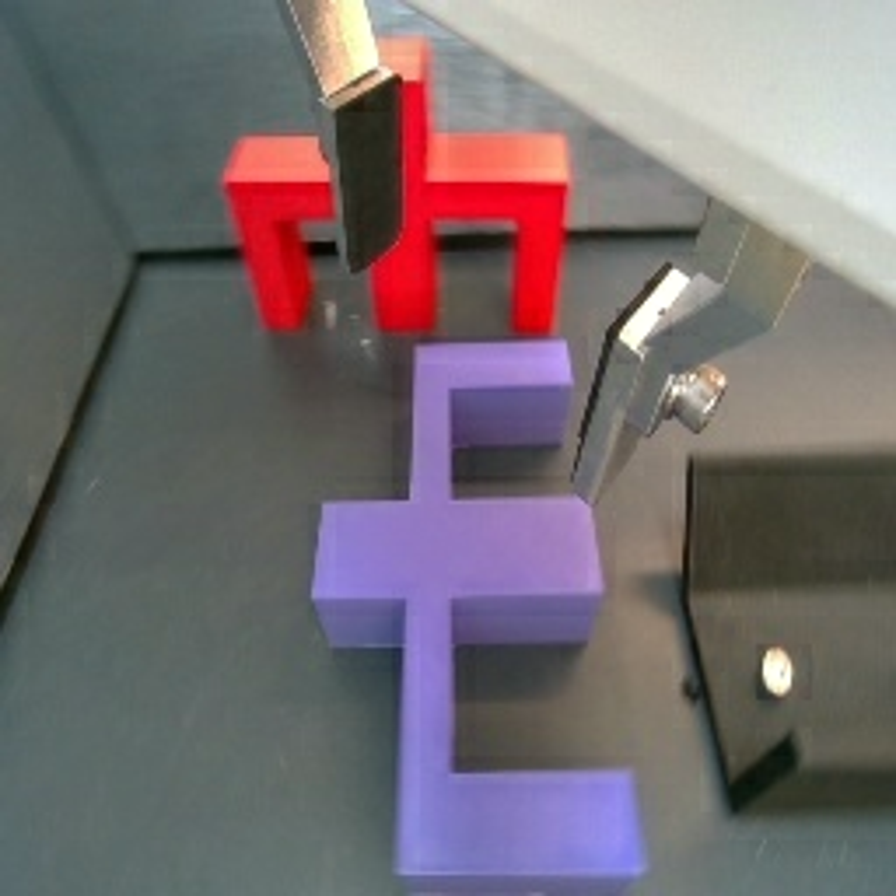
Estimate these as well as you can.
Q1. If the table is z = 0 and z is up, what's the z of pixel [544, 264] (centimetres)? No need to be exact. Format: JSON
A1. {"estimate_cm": 3}

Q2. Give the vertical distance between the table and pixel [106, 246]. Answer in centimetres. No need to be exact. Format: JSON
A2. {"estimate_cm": 2}

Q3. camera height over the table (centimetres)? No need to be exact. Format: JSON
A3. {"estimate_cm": 20}

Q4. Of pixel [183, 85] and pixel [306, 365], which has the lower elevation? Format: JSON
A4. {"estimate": "pixel [306, 365]"}

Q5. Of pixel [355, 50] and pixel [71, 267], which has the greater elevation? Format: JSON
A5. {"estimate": "pixel [355, 50]"}

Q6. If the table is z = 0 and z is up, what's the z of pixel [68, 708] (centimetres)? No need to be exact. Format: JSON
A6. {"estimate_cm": 0}

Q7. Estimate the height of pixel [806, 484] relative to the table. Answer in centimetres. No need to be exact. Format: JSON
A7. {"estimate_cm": 3}

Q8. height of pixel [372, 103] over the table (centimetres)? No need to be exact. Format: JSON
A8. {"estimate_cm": 14}

